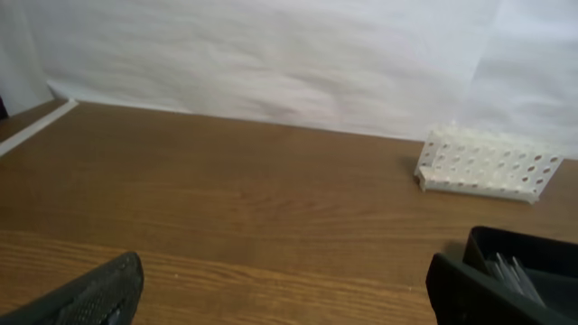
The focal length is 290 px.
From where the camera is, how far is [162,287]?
278 millimetres

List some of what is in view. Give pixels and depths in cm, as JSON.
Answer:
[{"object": "rack", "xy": [483, 162], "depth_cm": 44.3}]

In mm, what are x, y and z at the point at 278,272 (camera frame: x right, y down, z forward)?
(-4, 114, 305)

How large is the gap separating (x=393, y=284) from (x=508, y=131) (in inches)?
19.50

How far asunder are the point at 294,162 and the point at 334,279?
0.24 meters

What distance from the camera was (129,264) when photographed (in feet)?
0.30

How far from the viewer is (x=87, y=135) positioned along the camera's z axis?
52.7cm

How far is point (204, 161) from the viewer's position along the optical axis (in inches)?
19.10

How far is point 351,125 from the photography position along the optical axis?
0.62 metres

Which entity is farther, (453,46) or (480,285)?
(453,46)

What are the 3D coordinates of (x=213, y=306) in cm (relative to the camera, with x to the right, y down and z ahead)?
(-6.3, 13.1, 26.6)

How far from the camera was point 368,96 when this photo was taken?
23.24 inches

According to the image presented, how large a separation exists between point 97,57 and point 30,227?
0.43 m

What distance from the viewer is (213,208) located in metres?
0.38

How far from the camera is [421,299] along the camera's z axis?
29.0 centimetres

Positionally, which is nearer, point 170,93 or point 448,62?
point 448,62

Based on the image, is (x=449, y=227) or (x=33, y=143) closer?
(x=449, y=227)

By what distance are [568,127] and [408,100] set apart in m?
0.32
